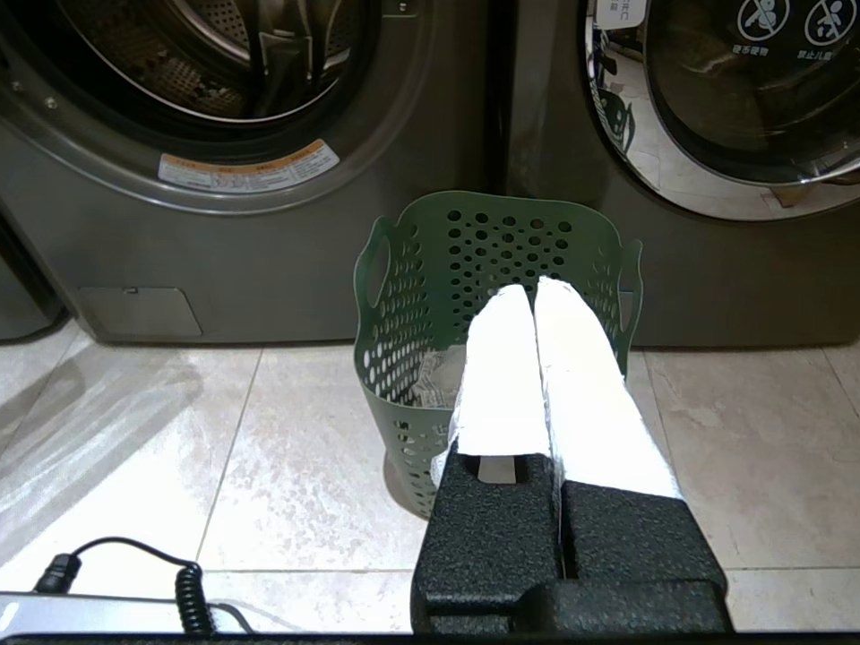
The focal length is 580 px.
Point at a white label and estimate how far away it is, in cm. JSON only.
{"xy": [256, 177], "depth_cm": 82.3}
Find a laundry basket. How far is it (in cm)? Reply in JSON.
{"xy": [471, 243], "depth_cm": 89.7}
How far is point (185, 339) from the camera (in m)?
1.01
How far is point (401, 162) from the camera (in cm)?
81.0
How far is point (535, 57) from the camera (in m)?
0.70
